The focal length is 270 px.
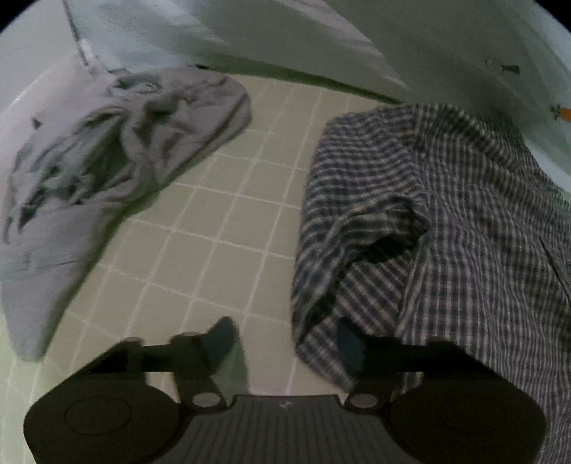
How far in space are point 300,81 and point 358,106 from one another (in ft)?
0.326

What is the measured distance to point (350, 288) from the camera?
174 mm

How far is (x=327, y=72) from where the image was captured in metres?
0.320

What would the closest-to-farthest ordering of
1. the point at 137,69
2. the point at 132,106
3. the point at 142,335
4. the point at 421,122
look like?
1. the point at 142,335
2. the point at 132,106
3. the point at 421,122
4. the point at 137,69

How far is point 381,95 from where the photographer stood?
0.332 m

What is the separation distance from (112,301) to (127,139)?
5.36 inches

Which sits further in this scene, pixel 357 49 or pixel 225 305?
pixel 357 49

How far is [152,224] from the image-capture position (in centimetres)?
19.7

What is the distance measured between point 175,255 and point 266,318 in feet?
0.271

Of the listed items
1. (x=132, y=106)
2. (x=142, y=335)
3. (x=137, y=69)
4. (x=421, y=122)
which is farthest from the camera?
(x=137, y=69)

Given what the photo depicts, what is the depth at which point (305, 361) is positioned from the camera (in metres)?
0.154

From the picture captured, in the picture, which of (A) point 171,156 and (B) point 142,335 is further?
(A) point 171,156

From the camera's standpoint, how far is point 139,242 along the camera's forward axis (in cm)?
18.9

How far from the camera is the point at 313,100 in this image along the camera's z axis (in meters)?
0.303

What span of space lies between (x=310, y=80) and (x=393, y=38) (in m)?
0.143

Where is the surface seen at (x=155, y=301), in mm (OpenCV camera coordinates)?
(-91, 32, 167)

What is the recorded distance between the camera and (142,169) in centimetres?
19.1

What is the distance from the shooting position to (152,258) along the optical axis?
0.183 meters

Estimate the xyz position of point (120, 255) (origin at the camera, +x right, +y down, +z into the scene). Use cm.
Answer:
(-13.0, 0.1, 18.2)

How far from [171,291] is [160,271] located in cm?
1.9

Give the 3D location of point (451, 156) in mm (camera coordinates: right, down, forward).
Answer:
(187, -111, 244)

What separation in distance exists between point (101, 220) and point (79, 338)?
95mm
